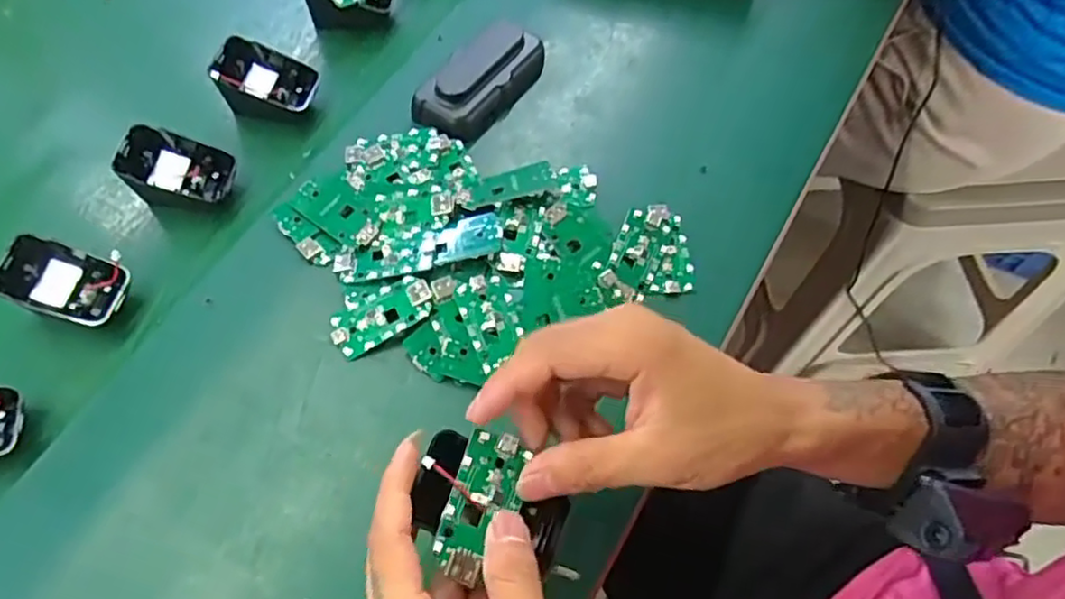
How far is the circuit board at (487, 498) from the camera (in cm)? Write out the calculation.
Edges: (513, 434), (454, 582)
Actual size ≈ 6.7 cm
Size in the image = √((513 − 454)² + (582 − 434)²) = 159 px
Focal length ≈ 650 px
Depth = focal length × actual size / size in the image = 650 × 6.7 / 159 = 27.4 cm
